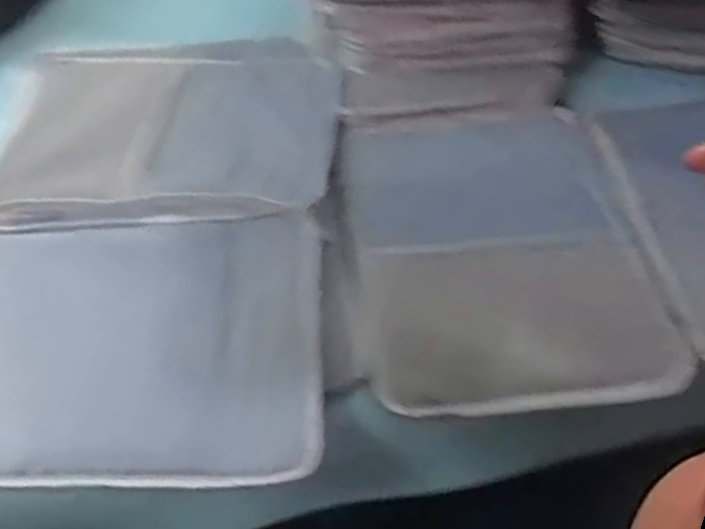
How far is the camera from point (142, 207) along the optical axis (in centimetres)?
63.4

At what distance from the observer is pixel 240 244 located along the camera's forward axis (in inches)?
24.18

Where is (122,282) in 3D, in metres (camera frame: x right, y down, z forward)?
(-0.179, 0.014, 0.600)

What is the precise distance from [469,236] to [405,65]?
22.4cm

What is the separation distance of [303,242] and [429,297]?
0.11m

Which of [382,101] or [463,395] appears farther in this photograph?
[382,101]

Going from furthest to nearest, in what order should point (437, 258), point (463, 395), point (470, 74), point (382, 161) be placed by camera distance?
point (470, 74) > point (382, 161) > point (437, 258) > point (463, 395)

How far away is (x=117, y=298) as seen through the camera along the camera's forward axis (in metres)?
0.59

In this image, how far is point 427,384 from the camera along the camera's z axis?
1.845 feet

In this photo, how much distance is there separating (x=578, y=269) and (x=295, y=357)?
238 mm

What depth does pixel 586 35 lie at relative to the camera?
784mm

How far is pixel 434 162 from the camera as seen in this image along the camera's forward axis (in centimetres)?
69.1

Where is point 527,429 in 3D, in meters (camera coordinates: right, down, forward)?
(0.127, 0.120, 0.574)

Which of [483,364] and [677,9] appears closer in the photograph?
[483,364]

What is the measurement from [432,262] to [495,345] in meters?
0.09

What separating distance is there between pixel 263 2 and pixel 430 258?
0.50m

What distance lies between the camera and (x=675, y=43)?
78.7 centimetres

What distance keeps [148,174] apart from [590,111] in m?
0.42

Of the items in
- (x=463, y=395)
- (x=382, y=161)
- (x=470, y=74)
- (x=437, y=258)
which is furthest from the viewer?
(x=470, y=74)

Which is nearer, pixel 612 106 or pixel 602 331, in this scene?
pixel 602 331

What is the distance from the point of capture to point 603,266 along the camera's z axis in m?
0.63

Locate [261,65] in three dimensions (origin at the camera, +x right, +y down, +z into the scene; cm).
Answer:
(-9.1, -20.0, 77.8)

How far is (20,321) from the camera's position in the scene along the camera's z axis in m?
0.58
